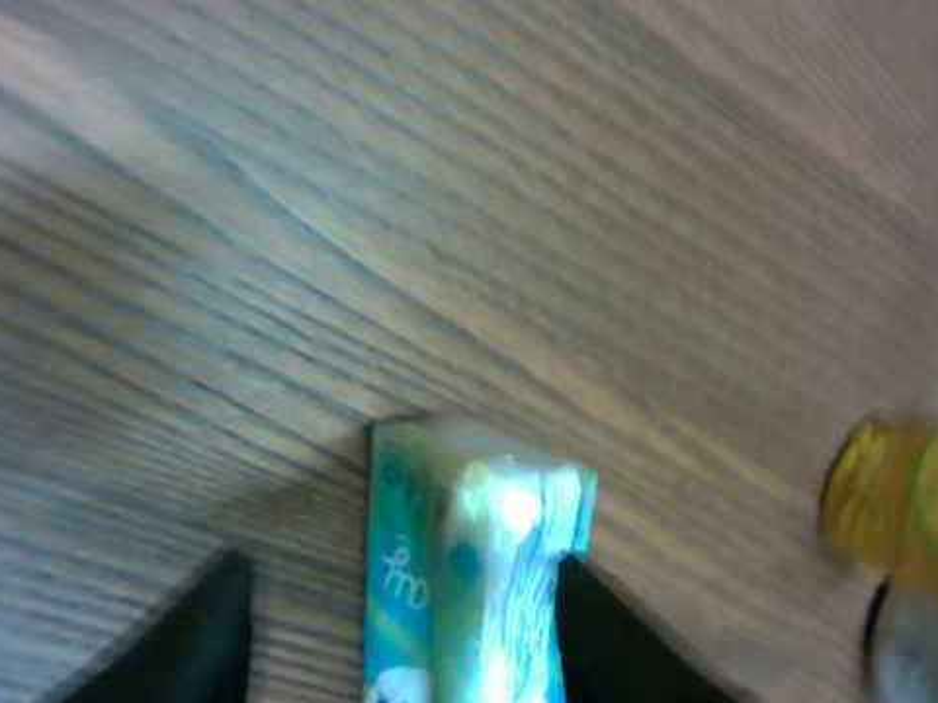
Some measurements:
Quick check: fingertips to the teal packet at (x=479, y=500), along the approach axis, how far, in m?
Approximately 0.014 m.
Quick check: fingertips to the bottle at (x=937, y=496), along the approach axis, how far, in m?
Approximately 0.097 m.
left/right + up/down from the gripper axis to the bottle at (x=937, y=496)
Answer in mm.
169 mm to the right and 59 mm down.
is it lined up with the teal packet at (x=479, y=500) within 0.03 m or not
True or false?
True.
